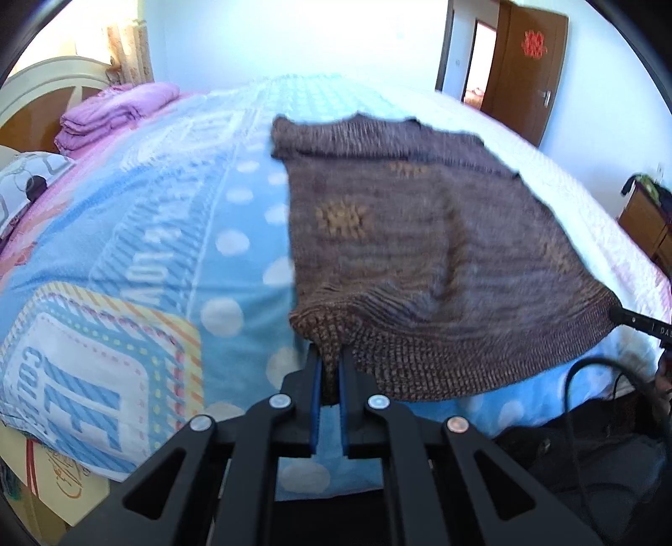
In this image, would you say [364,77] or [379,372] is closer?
[379,372]

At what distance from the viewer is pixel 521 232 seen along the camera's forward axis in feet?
0.792

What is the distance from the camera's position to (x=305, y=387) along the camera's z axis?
0.274 ft

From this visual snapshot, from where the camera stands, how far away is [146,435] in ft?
0.377

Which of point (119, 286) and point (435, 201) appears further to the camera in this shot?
point (435, 201)

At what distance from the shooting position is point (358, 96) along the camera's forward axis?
2.036ft

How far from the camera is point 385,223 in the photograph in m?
0.228

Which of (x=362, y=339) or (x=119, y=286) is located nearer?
(x=362, y=339)

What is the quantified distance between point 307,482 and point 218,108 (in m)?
0.776

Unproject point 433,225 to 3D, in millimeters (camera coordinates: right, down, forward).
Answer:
(102, -60, 230)

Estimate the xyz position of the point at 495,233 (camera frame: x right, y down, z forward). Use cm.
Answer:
(18.0, -5.7, 23.1)

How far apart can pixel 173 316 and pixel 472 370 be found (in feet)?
0.693

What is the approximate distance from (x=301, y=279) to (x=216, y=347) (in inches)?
3.03

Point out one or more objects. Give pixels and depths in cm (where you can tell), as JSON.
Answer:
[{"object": "brown knitted sweater", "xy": [420, 252], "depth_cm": 20.7}, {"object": "headboard", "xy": [38, 88]}]

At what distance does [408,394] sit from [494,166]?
427mm

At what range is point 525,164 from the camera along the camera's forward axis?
0.432 metres

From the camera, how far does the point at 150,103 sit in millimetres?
628

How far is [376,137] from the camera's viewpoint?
372 mm
